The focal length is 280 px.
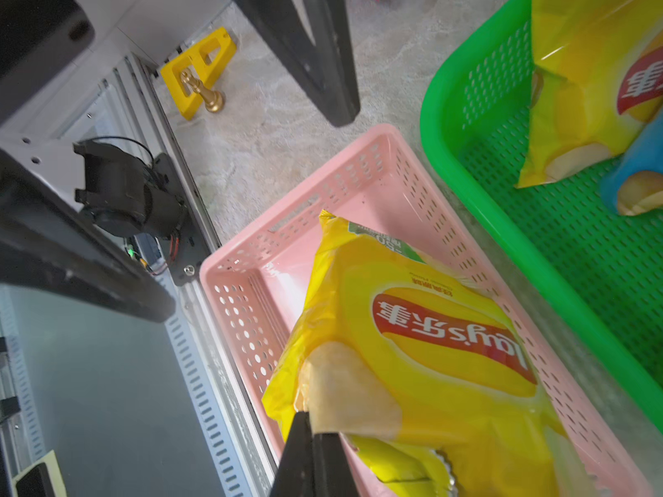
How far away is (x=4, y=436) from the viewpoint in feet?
1.58

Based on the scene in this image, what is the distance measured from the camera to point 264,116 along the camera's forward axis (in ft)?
1.37

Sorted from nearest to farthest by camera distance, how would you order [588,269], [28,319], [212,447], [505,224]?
[505,224]
[588,269]
[212,447]
[28,319]

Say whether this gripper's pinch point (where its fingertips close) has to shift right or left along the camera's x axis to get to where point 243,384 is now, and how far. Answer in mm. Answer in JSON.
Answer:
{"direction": "left", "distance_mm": 119}

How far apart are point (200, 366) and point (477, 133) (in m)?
0.45

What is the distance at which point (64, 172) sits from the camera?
273mm

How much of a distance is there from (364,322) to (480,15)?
40.5 centimetres

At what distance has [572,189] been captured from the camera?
30.1 centimetres

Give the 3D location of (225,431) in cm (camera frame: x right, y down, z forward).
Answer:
(-14.8, 23.6, 36.6)

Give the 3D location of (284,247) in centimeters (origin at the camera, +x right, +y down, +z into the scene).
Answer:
(-6.5, 0.0, 37.3)

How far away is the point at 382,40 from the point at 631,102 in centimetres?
26.9

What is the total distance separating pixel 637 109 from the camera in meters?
0.23

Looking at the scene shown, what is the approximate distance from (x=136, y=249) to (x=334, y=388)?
457 mm

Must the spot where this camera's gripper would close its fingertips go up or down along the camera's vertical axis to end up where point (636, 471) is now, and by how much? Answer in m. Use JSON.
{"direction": "down", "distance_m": 0.091}

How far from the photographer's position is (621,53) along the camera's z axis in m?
0.21

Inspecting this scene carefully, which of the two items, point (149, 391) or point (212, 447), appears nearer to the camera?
point (212, 447)

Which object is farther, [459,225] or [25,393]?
[25,393]

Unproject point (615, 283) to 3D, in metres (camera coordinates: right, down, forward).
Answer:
(0.266, 0.032, 0.281)

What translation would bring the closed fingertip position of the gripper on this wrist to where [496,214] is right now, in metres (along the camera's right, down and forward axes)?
(0.131, -0.079, 0.132)

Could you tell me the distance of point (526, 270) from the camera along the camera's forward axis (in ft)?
0.72

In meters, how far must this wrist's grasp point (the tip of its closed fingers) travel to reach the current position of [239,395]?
0.33

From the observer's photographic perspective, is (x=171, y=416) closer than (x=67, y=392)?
Yes

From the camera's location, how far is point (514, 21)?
0.793ft

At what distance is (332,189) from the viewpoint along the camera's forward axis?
12.35 inches

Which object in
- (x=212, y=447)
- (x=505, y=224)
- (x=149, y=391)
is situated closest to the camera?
(x=505, y=224)

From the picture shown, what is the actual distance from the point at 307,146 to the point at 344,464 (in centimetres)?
37.7

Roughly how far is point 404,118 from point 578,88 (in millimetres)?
166
